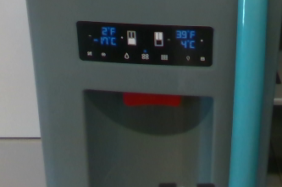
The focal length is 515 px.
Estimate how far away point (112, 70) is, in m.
0.342
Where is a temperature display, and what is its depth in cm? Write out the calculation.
Position in the image: (144, 43)
Edge pixels: (78, 41), (212, 46)
Apparent size = sqrt((212 - 78)**2 + (46 - 41)**2) = 134 px
True size ~ 8.7 cm
Depth = focal length * true size / apparent size = 515 * 8.7 / 134 = 33.4 cm
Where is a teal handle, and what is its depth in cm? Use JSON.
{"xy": [252, 88], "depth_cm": 32.3}
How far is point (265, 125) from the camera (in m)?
0.351
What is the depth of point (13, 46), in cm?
59.7
